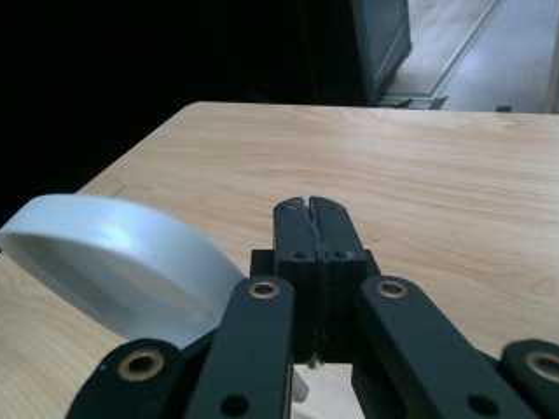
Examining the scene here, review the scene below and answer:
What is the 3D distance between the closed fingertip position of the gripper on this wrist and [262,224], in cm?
22.7

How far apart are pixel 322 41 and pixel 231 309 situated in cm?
138.2

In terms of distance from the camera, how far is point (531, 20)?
1.738m

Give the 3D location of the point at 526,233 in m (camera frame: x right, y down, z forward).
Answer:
(0.163, 0.016, 0.250)

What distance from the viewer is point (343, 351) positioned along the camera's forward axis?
82 mm

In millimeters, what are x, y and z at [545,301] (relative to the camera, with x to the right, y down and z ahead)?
(151, 52, 215)

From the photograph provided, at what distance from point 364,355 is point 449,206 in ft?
0.792

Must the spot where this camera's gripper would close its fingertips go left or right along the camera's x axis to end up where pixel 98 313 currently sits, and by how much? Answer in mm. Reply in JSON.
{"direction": "left", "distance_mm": 89}

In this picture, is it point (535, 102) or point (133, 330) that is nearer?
point (133, 330)

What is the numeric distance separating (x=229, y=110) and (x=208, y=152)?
0.100m

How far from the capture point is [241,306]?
0.068 m

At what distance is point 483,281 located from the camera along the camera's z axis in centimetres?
23.5

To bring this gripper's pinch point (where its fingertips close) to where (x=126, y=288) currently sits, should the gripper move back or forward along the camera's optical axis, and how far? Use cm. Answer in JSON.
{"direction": "forward", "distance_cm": 5.7}

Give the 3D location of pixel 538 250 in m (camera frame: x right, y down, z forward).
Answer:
(0.163, 0.026, 0.239)

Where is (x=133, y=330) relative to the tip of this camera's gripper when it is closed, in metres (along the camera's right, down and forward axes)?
(-0.076, 0.049, 0.065)

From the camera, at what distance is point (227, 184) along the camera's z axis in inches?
15.78

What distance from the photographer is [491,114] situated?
0.351 metres

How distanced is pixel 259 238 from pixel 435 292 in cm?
14.8

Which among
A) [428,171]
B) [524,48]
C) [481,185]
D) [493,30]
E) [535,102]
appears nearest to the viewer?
[481,185]

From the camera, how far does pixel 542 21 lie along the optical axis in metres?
1.691

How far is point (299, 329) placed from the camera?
0.271 feet

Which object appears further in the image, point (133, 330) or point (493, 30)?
point (493, 30)

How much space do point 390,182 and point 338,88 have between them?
1157 mm

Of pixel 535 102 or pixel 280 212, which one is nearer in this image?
pixel 280 212

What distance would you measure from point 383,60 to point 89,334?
153.8cm

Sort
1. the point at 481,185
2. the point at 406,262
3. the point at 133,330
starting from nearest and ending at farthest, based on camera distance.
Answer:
the point at 133,330, the point at 406,262, the point at 481,185

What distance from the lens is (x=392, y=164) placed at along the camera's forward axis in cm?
34.4
